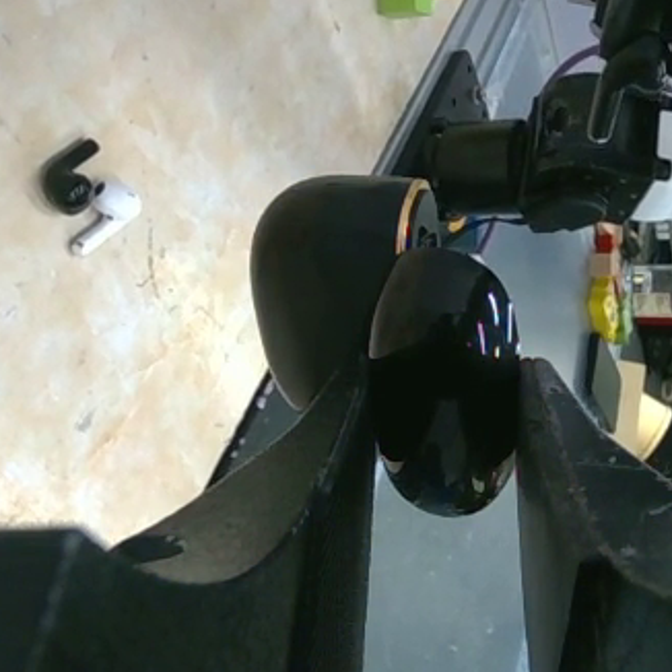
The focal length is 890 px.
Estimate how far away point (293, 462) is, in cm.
10.0
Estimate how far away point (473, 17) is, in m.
0.680
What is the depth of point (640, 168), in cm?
50.8
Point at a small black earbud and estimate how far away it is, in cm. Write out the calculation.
Location: (66, 190)
Edges: (66, 213), (69, 147)
Size in the image = √((69 - 66)² + (213 - 147)²) = 66 px
Actual size ≈ 2.4 cm
Distance from the camera = focal length × actual size / size in the image = 890 × 2.4 / 66 = 32.4 cm
